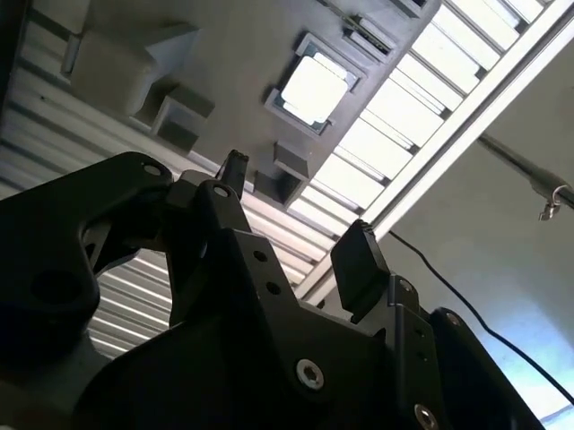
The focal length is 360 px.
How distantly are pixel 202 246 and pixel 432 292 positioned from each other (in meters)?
1.633

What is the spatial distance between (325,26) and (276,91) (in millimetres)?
60

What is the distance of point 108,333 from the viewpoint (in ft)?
1.491

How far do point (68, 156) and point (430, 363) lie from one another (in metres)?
0.349

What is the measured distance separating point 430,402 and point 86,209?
8.3 cm

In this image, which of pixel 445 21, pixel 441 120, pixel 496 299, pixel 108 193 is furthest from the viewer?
pixel 496 299

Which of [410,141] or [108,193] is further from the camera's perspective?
[410,141]

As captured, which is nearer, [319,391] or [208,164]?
[319,391]

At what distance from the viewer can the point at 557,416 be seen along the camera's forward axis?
7.055 feet

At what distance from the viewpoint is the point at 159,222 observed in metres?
0.098

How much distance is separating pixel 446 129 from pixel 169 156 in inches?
9.98

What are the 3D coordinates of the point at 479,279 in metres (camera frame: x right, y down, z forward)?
(0.834, 0.280, 1.522)

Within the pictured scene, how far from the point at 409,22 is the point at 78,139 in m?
0.294

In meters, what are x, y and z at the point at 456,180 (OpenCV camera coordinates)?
(0.612, -0.122, 1.267)

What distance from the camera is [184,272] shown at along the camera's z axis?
9.9 centimetres

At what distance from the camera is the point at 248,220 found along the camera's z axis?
365mm

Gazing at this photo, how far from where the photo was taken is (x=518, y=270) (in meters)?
1.499

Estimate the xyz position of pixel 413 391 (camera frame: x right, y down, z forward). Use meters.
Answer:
(0.026, 0.036, 0.071)

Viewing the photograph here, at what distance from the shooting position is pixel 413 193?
0.349 m

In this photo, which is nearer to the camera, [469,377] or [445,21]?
[469,377]

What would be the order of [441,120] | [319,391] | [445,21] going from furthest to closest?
[441,120] → [445,21] → [319,391]

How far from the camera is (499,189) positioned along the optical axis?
4.216 ft

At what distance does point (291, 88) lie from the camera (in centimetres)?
27.6
